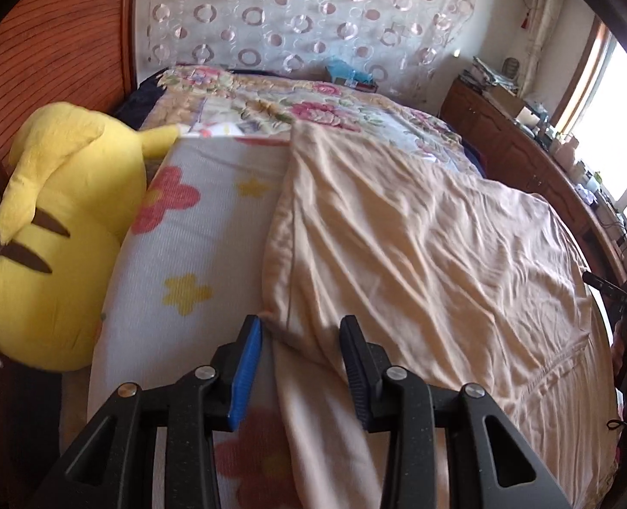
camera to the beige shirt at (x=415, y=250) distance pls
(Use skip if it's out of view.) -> Looks like 6.3 inches.
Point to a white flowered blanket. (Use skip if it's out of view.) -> (x=194, y=237)
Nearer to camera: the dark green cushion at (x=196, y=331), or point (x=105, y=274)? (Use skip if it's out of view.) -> skip
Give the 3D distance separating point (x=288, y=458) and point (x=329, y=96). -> Looks like 45.1 inches.
